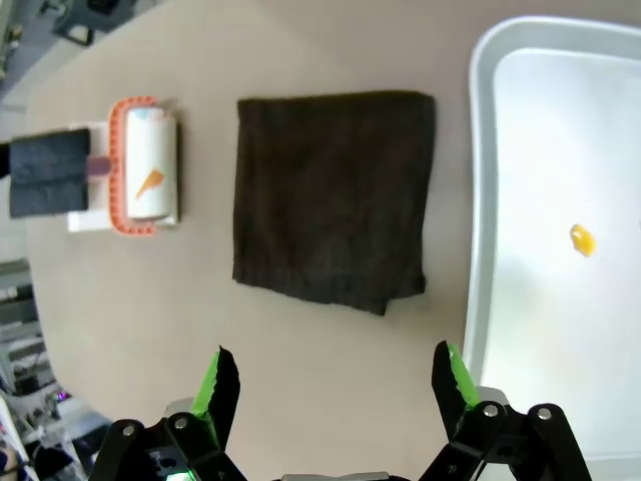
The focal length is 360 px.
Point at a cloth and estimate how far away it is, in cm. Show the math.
Location: (331, 195)
Endpoints: (329, 303), (337, 94)
Span in the image = √((337 - 329)² + (303 - 94)²) = 209 px
Real span ≈ 16.8 cm
Depth = focal length · real span / span in the image = 360 · 16.8 / 209 = 28.9 cm
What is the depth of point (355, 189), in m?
0.273
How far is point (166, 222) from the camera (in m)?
0.358
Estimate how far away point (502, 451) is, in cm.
7.9
